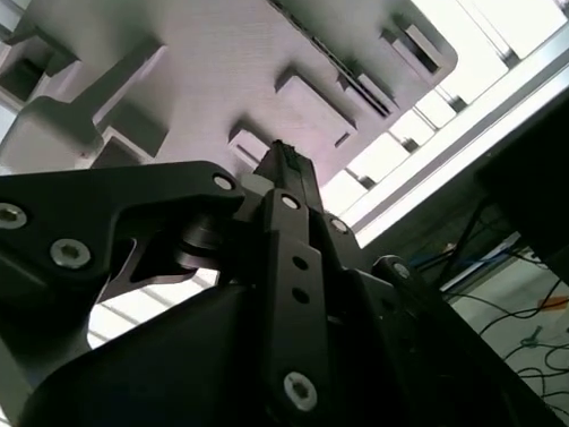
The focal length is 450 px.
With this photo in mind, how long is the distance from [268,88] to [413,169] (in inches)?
4.76

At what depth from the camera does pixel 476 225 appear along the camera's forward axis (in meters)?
1.318

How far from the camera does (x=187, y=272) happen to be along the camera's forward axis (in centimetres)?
11.2

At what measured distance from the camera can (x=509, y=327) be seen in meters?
1.412

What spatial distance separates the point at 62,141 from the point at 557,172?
1159 mm

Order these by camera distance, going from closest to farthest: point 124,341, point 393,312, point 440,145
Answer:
point 124,341
point 393,312
point 440,145

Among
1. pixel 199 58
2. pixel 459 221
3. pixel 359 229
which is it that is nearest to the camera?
pixel 199 58

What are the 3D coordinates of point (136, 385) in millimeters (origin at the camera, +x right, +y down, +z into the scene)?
(-20, 23, 60)

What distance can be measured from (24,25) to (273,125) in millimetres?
165

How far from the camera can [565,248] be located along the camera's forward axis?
3.145 feet

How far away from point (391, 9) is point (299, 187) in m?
0.173

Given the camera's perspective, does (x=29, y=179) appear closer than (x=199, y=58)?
Yes

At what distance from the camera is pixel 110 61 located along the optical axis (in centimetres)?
27.0

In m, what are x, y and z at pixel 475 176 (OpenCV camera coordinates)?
(0.529, -0.104, 1.274)

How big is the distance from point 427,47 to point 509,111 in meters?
0.090

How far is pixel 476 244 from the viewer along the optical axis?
4.355 ft

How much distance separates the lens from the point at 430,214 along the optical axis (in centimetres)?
134.6

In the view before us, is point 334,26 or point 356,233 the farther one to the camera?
point 356,233

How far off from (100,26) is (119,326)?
0.267 metres

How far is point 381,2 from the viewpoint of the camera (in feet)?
0.841

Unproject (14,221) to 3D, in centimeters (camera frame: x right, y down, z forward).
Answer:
(-4.5, 0.1, 7.1)

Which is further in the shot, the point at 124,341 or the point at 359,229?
the point at 359,229

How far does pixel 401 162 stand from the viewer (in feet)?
1.062
